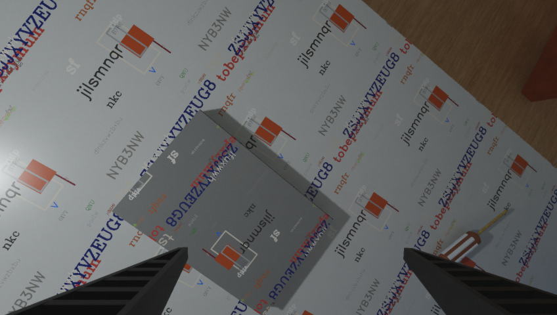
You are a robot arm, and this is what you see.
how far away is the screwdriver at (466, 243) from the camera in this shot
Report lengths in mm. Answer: About 388 millimeters
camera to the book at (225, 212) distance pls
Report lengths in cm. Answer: About 31 centimeters
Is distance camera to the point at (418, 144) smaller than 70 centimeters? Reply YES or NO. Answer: YES
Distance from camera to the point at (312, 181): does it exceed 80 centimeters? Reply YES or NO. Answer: NO
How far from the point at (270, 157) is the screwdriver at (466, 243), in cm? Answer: About 28 centimeters
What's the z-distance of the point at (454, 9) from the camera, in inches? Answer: About 47 inches
